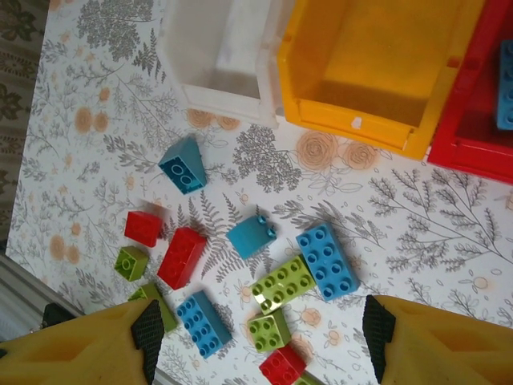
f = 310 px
<question>Of the blue lego at <209, 333> and the blue brick at <330, 268>, which lies nearer to the camera?</question>
<answer>blue brick</answer>
<question>For my lab report, what is the width of the red lego at <186, 248>? In cm, please. Number only.</question>
<answer>3.6</answer>
<question>The red lego at <186, 248> length? In cm, please. Number only.</question>
<answer>6.9</answer>
<question>I need to know which of the red lego at <186, 248> and the lime green lego at <291, 280> is farther from the camera.</question>
<answer>red lego</answer>
<question>Give me the width of the blue lego at <209, 333>, please. In cm, please. Number only.</question>
<answer>3.6</answer>
<question>narrower than 1.7 cm, the blue brick at <330, 268>? (Y/N)</question>
<answer>N</answer>
<question>Would the lime green lego at <291, 280> go between two walls 2 cm apart? (Y/N)</question>
<answer>N</answer>
<question>Length of the blue lego at <209, 333>? In cm, please. Number only.</question>
<answer>6.2</answer>
